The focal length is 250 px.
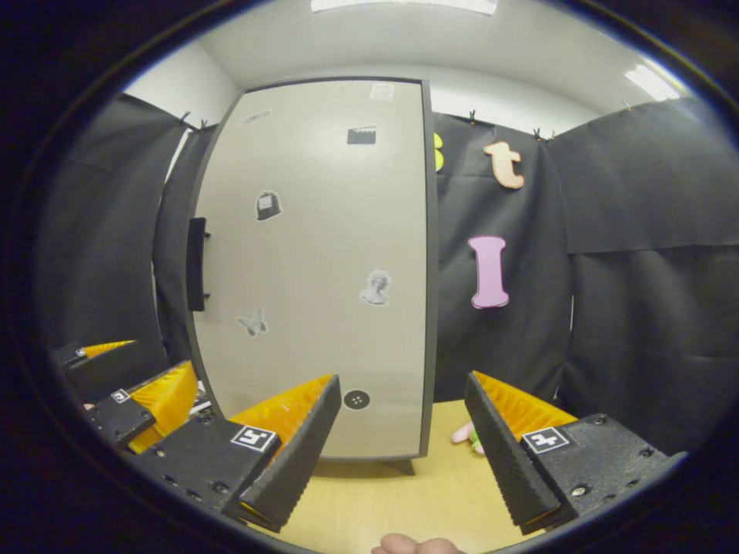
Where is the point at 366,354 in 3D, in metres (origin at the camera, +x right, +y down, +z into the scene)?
(-0.006, 0.125, 0.340)

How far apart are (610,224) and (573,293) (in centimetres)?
44.5

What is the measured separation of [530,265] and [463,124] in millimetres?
894

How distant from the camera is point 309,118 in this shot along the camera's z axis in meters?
0.34

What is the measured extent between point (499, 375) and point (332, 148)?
1.11m

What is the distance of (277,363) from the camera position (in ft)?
1.08

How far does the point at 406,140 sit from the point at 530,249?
2.903 feet

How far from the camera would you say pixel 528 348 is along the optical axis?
0.91 metres

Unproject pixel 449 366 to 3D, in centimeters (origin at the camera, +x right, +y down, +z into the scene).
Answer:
(30.9, 40.8, 89.5)

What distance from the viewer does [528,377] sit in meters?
0.91

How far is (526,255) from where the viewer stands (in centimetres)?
92.6

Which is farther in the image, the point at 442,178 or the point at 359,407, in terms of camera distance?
the point at 442,178

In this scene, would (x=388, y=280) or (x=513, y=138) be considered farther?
(x=513, y=138)

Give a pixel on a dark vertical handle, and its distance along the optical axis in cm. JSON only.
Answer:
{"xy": [198, 265], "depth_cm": 28.5}

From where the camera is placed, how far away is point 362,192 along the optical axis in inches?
13.35

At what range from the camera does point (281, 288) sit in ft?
1.08

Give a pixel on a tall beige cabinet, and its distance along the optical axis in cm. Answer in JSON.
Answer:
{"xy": [325, 293], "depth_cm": 33.6}

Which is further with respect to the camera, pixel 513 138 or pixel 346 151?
pixel 513 138

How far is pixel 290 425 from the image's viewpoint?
0.289 feet
